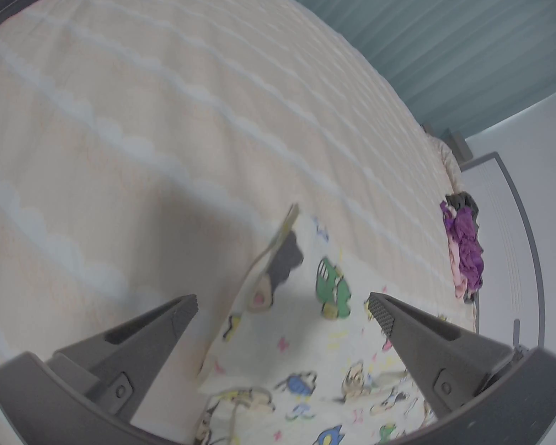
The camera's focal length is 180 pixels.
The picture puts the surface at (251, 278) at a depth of 118 millimeters.
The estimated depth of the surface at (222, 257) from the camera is 112 millimeters.
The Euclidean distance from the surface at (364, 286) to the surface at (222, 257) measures 147 millimeters.
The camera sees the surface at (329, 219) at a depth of 173 millimeters.
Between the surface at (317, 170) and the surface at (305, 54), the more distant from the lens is the surface at (305, 54).
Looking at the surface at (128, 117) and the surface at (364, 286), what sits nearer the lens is the surface at (128, 117).
